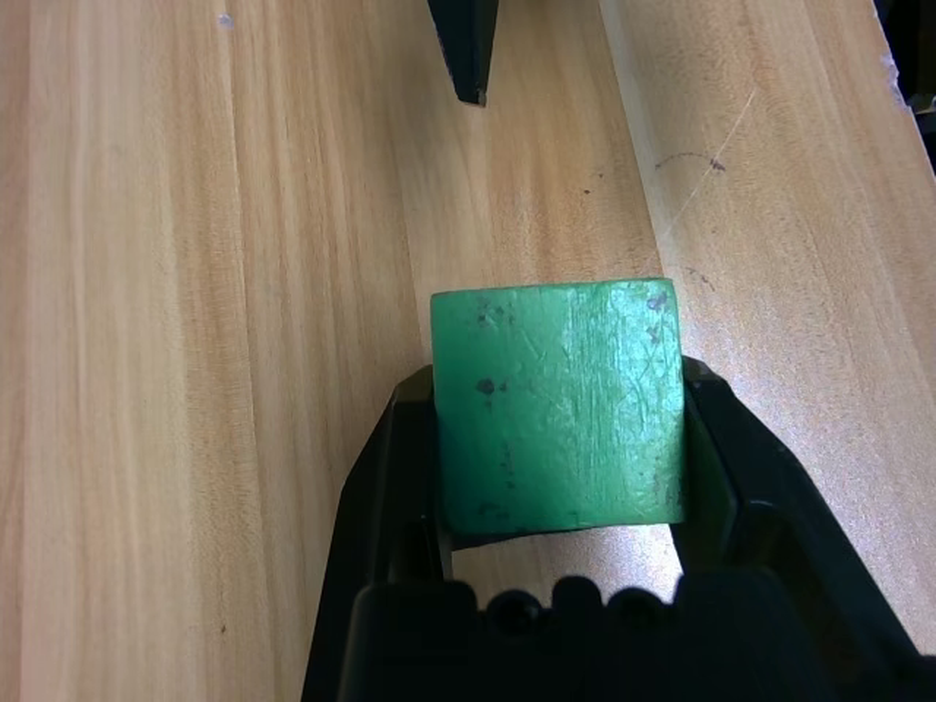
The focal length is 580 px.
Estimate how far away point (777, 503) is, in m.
0.076
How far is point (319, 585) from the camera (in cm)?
17.3
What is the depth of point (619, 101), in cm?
19.7
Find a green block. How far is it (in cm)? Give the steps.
Position in the image: (560, 376)
Opposite edges: (437, 415), (684, 399)
Size in the image = sqrt((684 - 437)^2 + (415 - 399)^2) = 248 px
Physical size: about 3.9 cm
Distance = focal length * physical size / size in the image = 580 * 3.9 / 248 = 9.1 cm
